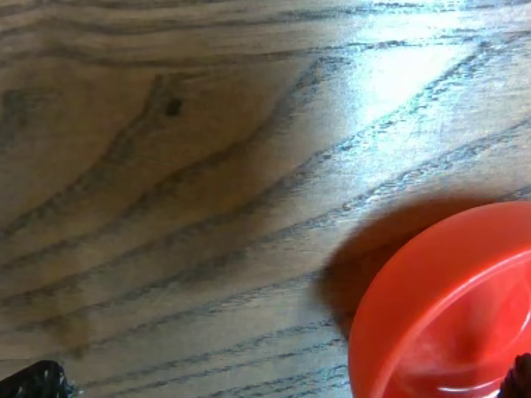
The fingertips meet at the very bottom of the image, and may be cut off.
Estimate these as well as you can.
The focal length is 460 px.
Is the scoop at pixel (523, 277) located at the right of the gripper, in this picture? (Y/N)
Y
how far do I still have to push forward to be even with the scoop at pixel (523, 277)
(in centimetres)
1.3
